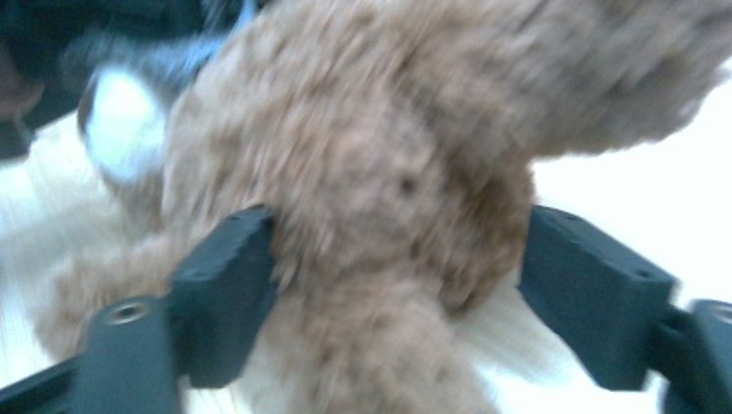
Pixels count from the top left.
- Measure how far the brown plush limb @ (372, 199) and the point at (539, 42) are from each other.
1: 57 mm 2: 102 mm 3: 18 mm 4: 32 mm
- 1
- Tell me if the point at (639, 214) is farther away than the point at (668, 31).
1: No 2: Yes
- 2
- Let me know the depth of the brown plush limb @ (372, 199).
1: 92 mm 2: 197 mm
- 1
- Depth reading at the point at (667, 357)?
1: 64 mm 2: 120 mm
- 1
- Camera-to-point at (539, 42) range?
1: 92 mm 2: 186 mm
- 1
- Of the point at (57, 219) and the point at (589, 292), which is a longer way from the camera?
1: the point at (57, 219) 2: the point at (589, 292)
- 1
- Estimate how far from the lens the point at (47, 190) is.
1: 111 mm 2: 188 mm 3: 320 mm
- 3
